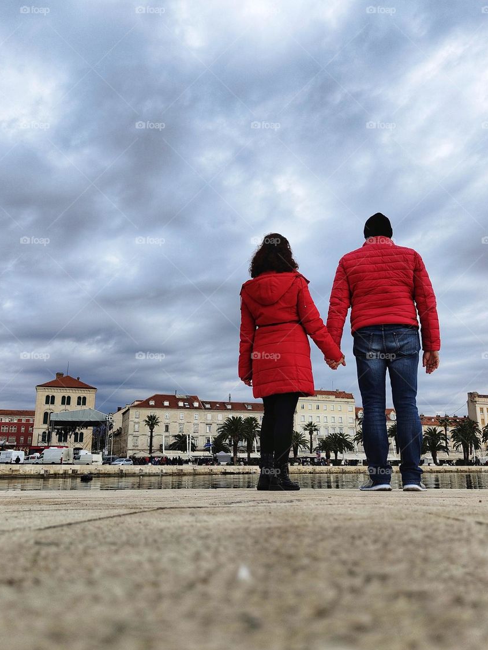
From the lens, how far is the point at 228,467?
46563 mm

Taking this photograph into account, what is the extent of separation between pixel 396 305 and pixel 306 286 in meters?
0.91

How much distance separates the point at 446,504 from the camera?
209cm

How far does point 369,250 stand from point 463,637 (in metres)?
4.74

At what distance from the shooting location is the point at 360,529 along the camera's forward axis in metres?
1.17

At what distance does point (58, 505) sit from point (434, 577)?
2.43 metres

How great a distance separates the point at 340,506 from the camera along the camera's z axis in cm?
197

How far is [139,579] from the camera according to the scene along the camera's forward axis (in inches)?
31.0

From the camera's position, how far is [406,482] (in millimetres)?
4737

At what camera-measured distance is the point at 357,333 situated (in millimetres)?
4910

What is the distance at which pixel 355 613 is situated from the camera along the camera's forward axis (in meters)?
0.62

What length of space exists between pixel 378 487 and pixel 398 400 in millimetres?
856

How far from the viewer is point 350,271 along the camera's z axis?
5075 mm

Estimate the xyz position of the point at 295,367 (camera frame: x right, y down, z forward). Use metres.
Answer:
(0.48, 0.40, 4.58)

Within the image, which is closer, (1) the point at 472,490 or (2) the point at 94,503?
(2) the point at 94,503

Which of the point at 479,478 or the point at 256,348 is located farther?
the point at 479,478

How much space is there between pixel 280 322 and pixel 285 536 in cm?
375

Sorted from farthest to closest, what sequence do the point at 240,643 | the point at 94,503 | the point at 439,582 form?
the point at 94,503, the point at 439,582, the point at 240,643

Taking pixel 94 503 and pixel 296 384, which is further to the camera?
pixel 296 384

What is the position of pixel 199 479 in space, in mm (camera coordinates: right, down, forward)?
(-2582, 8966, 28477)

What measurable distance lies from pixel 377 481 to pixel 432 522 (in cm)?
365

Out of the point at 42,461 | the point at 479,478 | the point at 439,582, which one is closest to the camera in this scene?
the point at 439,582

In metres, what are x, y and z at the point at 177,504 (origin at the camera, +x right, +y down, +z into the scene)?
(-0.33, 0.89, 2.42)
